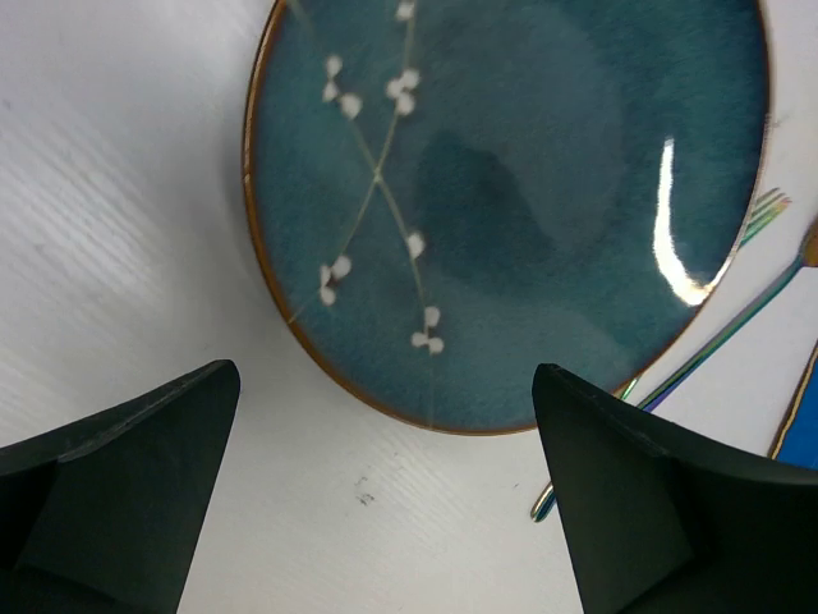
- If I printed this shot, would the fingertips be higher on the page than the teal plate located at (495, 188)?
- No.
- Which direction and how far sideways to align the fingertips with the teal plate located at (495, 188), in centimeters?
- Right: 4 cm.
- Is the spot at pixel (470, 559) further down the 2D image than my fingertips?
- Yes.
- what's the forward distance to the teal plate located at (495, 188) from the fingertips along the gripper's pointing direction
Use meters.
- About 0.09 m.
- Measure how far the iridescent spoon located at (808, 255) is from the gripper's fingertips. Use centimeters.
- About 27 cm.
